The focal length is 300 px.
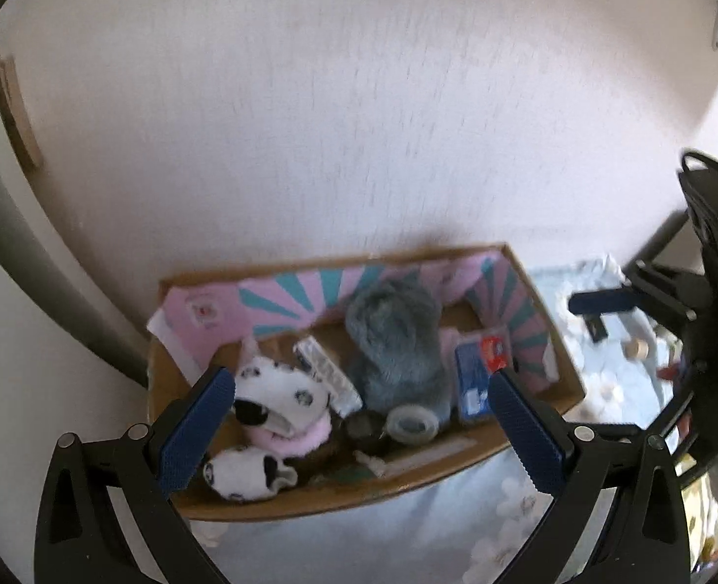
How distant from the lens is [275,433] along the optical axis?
21.1 centimetres

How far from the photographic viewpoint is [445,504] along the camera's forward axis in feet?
0.71

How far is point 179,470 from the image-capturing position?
0.06 meters

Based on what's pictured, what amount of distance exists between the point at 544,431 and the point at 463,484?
217mm

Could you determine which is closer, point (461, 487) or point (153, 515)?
point (153, 515)

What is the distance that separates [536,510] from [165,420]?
334 mm

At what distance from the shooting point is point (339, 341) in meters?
0.30

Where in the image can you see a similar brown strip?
[15, 113]

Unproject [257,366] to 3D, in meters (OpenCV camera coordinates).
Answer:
(-0.082, 0.059, 0.229)

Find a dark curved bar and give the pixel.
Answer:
(27, 256)

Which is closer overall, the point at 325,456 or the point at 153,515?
the point at 153,515

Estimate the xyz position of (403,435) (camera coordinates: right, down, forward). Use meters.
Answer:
(0.040, 0.126, 0.244)

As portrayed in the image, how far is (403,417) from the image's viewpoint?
24.6cm

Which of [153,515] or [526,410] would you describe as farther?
[526,410]

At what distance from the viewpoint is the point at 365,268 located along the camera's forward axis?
0.27 metres

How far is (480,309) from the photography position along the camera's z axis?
34.0 centimetres

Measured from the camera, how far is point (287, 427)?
209 millimetres

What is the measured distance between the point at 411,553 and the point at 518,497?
0.12 meters

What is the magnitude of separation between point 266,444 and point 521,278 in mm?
286
